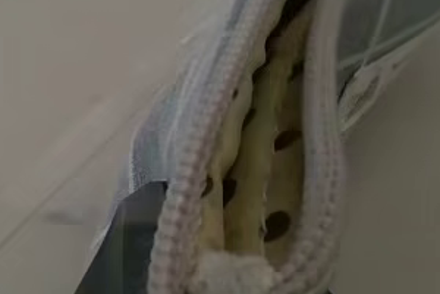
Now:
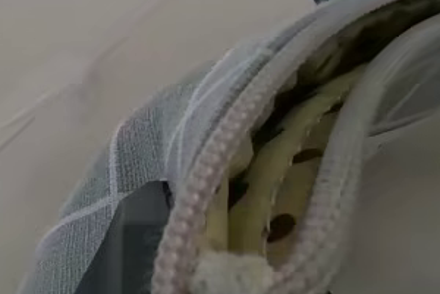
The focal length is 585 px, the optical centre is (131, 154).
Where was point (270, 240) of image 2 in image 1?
on the gripper
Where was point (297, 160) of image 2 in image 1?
on the gripper
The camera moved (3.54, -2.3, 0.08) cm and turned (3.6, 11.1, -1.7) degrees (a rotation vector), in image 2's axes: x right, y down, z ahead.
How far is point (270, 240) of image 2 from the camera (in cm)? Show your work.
Match in image 1: it moves with the camera, so can't triangulate
Estimated depth ≈ 6.5 cm
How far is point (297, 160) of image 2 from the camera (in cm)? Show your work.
Match in image 1: it moves with the camera, so can't triangulate
Estimated depth ≈ 7.1 cm
